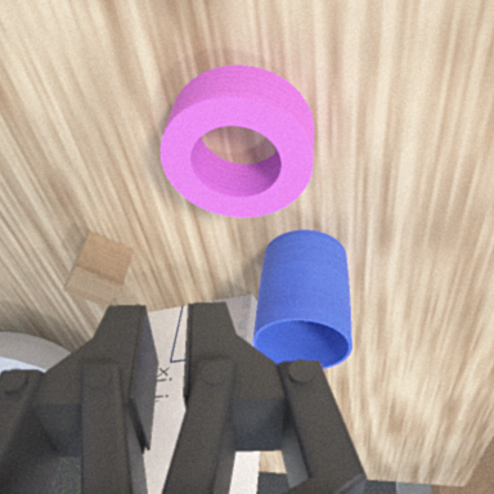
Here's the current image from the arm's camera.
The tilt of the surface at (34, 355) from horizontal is 63 deg.
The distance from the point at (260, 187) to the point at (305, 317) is 5.2 centimeters.
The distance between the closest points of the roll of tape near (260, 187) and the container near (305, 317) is 2.9 centimeters.
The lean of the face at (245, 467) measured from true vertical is 0 deg.
